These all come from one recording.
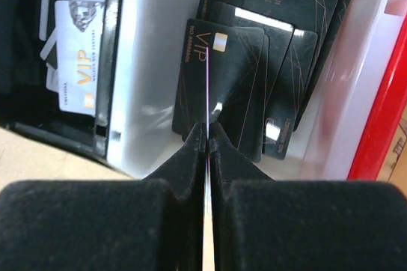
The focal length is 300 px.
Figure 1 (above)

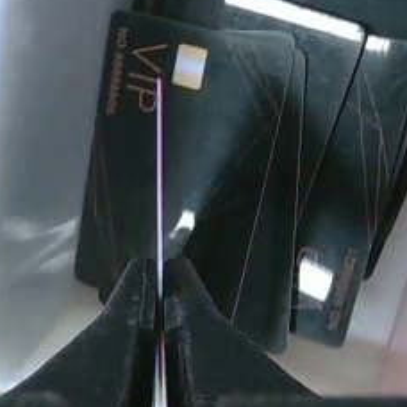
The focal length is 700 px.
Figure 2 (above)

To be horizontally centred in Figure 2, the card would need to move left.
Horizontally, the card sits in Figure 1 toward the right.
